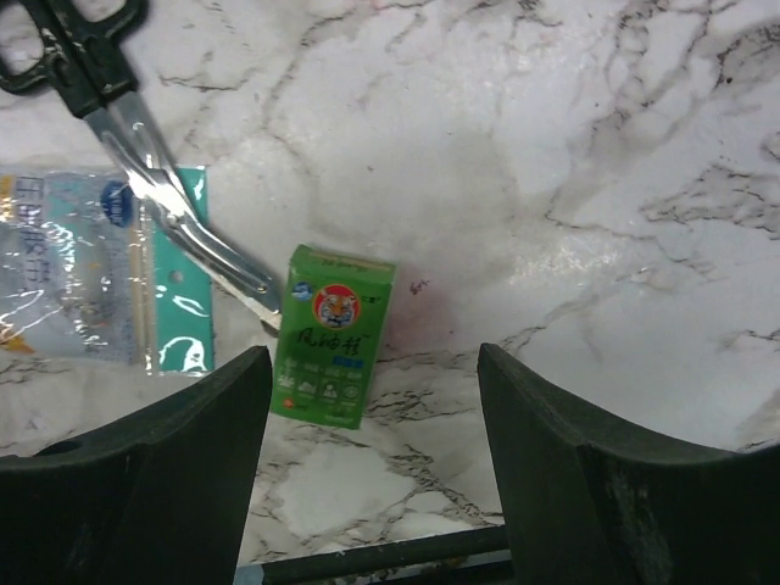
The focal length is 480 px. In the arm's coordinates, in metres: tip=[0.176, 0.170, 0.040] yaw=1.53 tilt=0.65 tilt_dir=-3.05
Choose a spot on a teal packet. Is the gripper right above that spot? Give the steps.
Teal packet: pixel (95, 285)
Where the gripper would land: (378, 346)
Error right in the picture ~ -0.103 m
Error up in the picture ~ 0.019 m
Picture right, in the arm's axes = (cos(yaw), sin(yaw)) = (cos(1.53), sin(1.53)) = (0.041, 0.999)
Picture up, in the arm's axes = (-sin(yaw), cos(yaw)) = (-0.999, 0.041)
Move = error right * picture right + error up * picture up = -0.103 * (0.041, 0.999) + 0.019 * (-0.999, 0.041) = (-0.023, -0.102) m
Goal = tip + move = (0.176, 0.170) + (-0.023, -0.102) = (0.153, 0.068) m
Distance to move = sqrt((-0.023)**2 + (-0.102)**2) = 0.105 m
Lined up (within 0.02 m)? 0.105 >= 0.02, so no
